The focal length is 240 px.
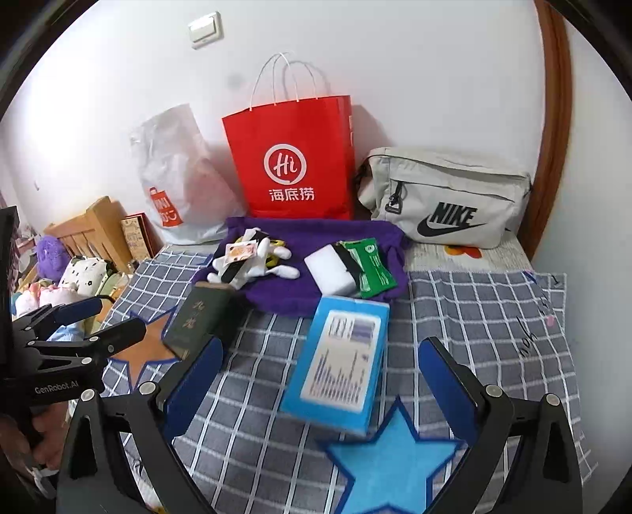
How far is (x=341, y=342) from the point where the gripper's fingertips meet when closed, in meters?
0.139

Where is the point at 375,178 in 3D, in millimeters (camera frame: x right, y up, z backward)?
(102, 170, -425)

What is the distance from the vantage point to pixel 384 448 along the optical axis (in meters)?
0.209

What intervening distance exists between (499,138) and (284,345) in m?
0.611

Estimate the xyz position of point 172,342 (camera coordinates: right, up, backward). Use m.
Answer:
(-0.199, -0.097, -0.271)

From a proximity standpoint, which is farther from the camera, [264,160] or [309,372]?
[264,160]

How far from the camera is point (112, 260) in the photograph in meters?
0.870

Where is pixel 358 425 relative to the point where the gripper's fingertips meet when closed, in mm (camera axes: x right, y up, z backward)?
(34, -110, -64)

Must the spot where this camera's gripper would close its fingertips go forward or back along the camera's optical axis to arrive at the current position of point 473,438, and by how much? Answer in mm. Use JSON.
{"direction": "back", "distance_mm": 75}

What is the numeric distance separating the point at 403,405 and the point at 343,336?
114 mm

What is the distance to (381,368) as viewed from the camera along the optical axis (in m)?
0.283

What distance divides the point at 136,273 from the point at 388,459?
2.062 feet

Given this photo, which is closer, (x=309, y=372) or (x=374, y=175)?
(x=309, y=372)

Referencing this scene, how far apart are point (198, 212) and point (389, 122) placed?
17.50 inches

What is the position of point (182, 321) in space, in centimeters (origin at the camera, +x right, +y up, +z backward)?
(-19.4, -7.3, -29.7)

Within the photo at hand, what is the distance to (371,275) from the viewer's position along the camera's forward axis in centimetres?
35.6

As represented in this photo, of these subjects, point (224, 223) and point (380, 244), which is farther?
point (224, 223)

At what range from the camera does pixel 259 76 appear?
0.399 metres

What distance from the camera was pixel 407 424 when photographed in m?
0.226

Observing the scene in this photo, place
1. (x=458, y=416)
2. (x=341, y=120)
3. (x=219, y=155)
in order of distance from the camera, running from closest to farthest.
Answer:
(x=458, y=416) → (x=341, y=120) → (x=219, y=155)

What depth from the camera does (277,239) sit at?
1.623 feet

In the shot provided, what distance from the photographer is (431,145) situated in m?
0.443

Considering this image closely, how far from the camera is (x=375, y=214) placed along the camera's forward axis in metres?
0.484

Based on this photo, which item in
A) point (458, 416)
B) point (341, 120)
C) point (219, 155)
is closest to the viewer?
point (458, 416)

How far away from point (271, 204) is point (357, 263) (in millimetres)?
237

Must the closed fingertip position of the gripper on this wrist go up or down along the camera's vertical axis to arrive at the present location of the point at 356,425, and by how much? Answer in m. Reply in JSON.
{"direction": "down", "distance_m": 0.110}

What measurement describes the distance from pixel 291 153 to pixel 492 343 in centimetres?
45.4
